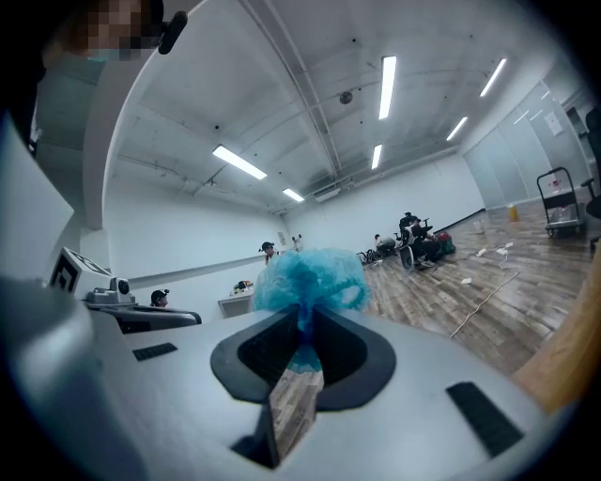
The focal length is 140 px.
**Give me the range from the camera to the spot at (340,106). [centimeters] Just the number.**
230.1

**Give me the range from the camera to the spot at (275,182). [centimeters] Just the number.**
413.7

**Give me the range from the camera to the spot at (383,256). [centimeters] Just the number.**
454.5

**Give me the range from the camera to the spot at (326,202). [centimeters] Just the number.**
565.1

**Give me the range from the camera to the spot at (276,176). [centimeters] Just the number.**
387.9

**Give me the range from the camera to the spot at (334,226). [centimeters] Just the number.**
552.3

